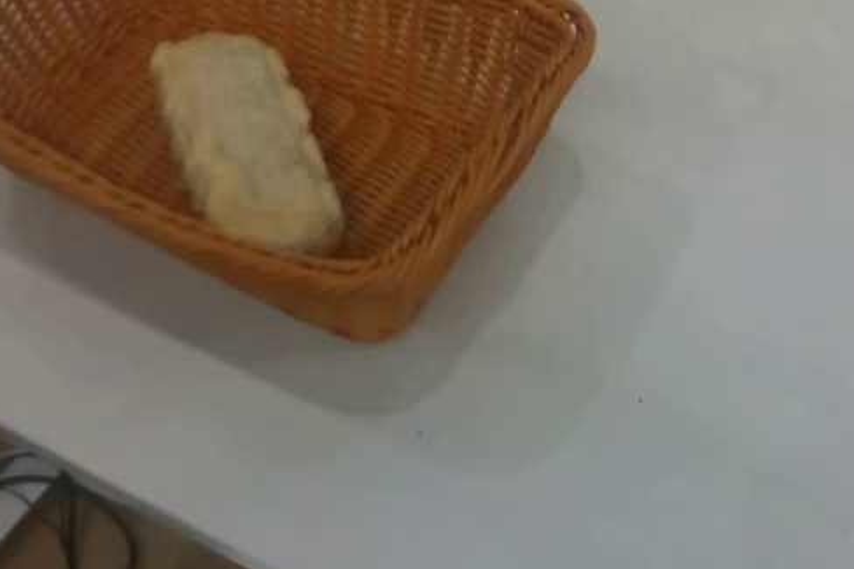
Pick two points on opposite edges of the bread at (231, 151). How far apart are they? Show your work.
Physical span ≈ 6.3 cm
Edge pixels: (181, 169), (310, 125)
Span in pixels = √((310 - 181)² + (169 - 125)²) = 136 px
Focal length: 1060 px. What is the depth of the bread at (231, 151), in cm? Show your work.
Distance from the camera = focal length × physical span / span in pixels = 1060 × 6.3 / 136 = 49.1 cm
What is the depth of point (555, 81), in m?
0.462
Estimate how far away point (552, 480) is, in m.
0.464
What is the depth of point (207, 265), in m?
0.448
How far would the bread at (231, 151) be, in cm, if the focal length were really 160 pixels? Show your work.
Distance from the camera = focal length × physical span / span in pixels = 160 × 6.3 / 136 = 7.4 cm
